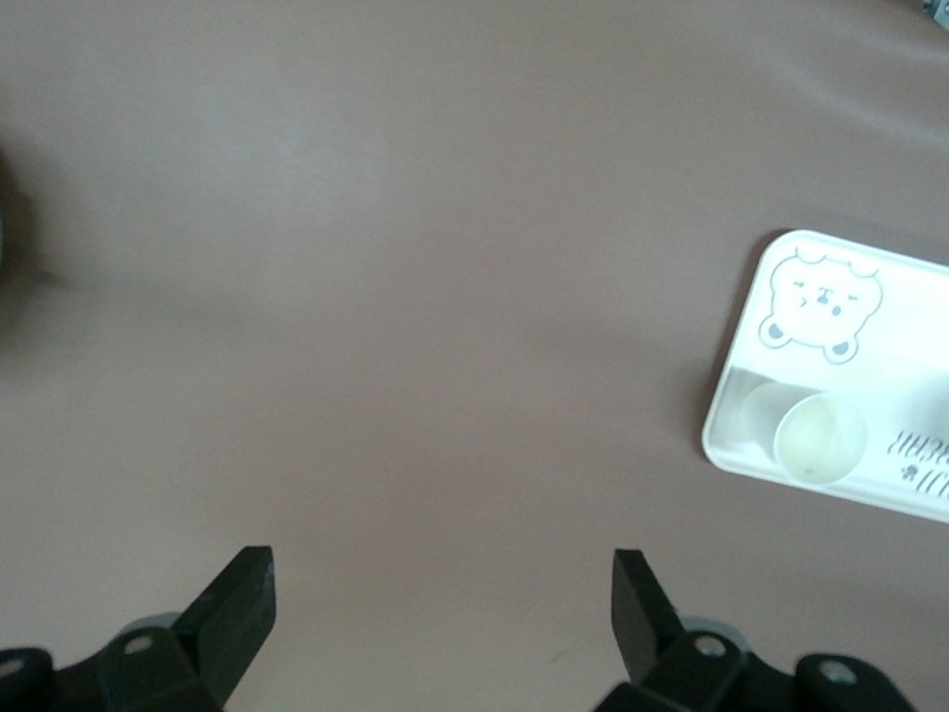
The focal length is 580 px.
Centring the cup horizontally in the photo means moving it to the left.
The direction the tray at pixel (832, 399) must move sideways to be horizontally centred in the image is left.
